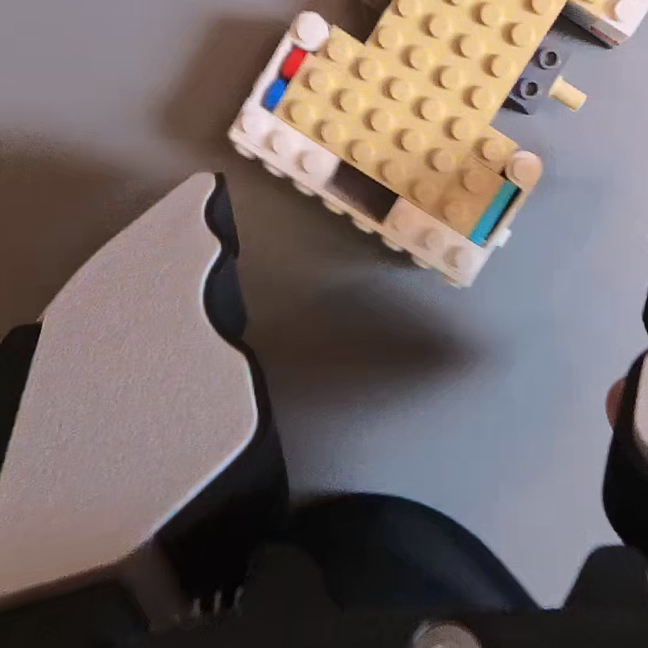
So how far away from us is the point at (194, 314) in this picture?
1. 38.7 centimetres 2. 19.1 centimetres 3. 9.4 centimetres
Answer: 3
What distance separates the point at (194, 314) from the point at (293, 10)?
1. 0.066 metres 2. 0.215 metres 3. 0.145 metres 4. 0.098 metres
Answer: 4
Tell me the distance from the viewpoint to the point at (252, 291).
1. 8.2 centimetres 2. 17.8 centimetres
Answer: 2
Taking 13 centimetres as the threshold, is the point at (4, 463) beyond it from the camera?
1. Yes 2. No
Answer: 2
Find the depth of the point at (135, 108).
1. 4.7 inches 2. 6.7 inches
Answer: 2
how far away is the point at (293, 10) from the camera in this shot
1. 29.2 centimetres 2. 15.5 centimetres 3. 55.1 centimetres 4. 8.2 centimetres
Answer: 2
